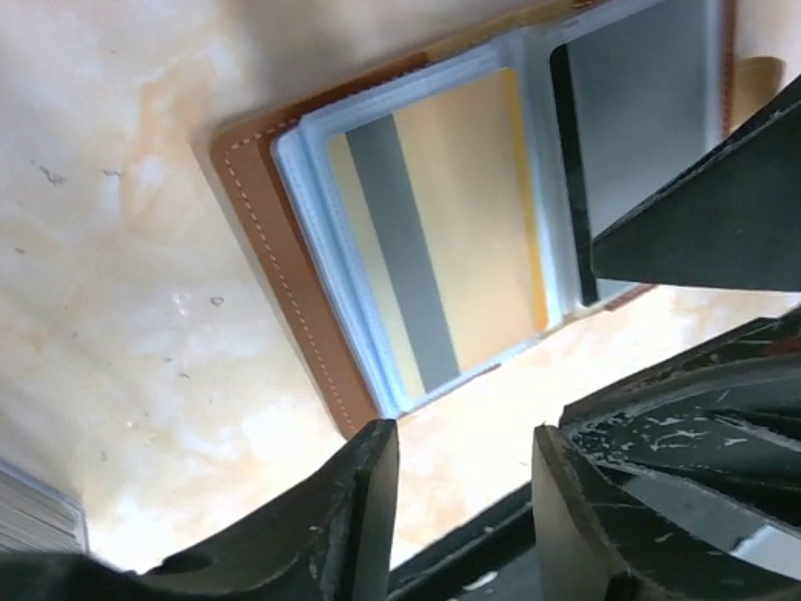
how far till the fingertips are even with the brown card holder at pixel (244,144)
1: 7.9 centimeters
2: 5.4 centimeters
3: 3.7 centimeters
4: 2.6 centimeters
2

For alignment with the brown card holder, what lateral step should the arm take?
1: 5.0 centimeters to the right
2: 5.0 centimeters to the left
2

